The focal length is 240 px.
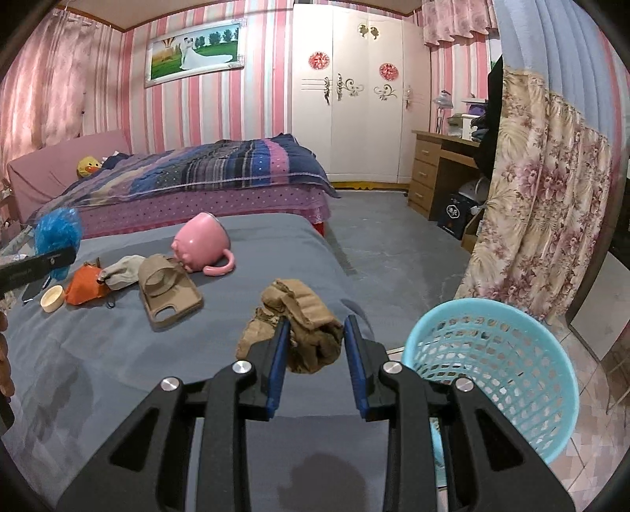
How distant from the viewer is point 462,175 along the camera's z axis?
1640 millimetres

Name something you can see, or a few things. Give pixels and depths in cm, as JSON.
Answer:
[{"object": "beige cloth", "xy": [122, 270], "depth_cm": 29.1}, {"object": "light blue trash basket", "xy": [492, 374], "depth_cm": 27.9}, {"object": "tipped pink mug", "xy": [203, 242], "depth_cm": 31.8}, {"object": "crumpled brown paper wad", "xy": [303, 327], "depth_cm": 10.8}, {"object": "tan phone case", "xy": [169, 294], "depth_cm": 28.5}]

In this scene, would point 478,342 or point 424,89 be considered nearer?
point 478,342

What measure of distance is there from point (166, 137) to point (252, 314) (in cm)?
319.0

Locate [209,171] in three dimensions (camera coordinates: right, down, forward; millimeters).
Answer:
(-498, -408, 1007)

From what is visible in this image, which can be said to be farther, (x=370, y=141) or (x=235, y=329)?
(x=370, y=141)

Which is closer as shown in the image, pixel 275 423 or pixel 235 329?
pixel 275 423

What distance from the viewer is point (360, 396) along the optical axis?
0.069 m

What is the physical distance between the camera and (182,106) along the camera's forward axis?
2.210 m

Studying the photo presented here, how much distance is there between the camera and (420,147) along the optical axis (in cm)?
181.1

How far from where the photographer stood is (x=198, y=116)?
91.79 inches

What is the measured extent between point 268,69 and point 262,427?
10.418ft

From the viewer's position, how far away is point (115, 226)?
0.965 metres

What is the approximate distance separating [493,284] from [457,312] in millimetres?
475

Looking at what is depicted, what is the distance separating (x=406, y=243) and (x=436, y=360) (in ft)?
4.293

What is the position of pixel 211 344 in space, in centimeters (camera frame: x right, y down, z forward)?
(-10.8, 9.0, 22.4)

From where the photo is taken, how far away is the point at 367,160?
95.24 inches

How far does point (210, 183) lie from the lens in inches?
38.93
